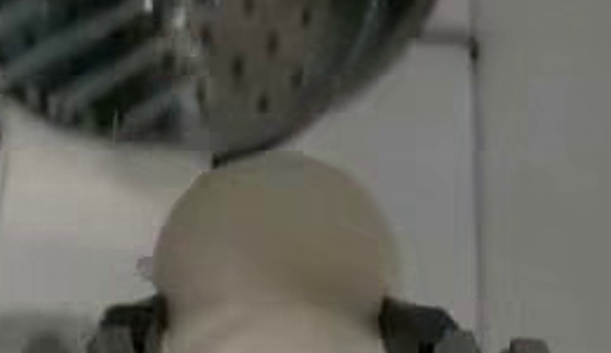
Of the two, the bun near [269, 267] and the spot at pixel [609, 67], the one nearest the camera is the bun near [269, 267].
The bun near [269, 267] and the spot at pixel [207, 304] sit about 0.8 inches from each other.
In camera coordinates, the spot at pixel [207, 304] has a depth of 8.8 inches.
